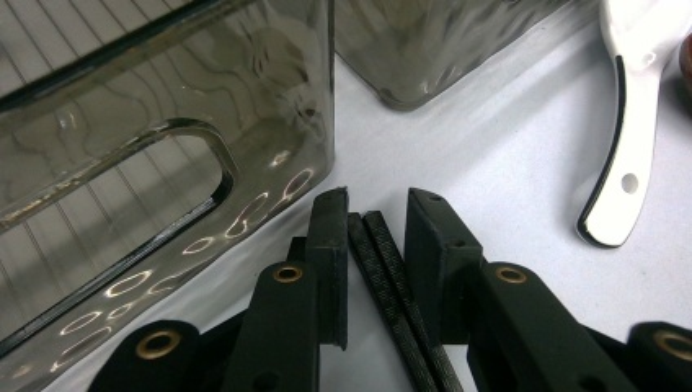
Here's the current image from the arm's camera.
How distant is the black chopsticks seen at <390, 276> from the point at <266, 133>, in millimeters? 58
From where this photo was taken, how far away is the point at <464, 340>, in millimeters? 74
